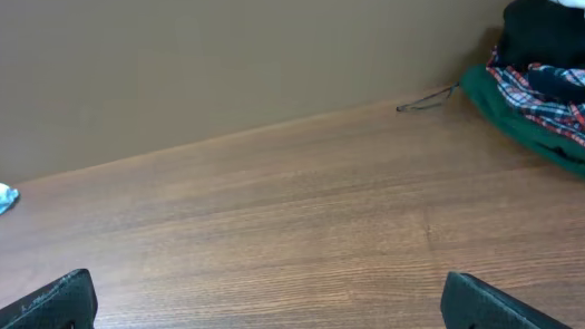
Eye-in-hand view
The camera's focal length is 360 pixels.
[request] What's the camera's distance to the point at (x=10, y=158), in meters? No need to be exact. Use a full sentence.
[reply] From the lens, the point at (x=10, y=158) is about 0.71 meters away.
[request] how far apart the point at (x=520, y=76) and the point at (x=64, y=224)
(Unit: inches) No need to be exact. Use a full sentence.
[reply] The actual distance between the point at (x=520, y=76) and the point at (x=64, y=224) is close to 26 inches.
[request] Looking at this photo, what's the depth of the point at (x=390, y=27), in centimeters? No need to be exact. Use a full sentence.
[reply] From the viewpoint of this photo, the point at (x=390, y=27) is 55 centimeters away.
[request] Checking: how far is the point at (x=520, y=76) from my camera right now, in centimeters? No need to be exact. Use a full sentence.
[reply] In camera coordinates, the point at (x=520, y=76) has a depth of 42 centimeters.
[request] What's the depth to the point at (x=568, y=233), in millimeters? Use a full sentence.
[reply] The distance from the camera to the point at (x=568, y=233) is 302 millimeters.
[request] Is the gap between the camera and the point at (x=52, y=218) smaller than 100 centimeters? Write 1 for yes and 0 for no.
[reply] 1
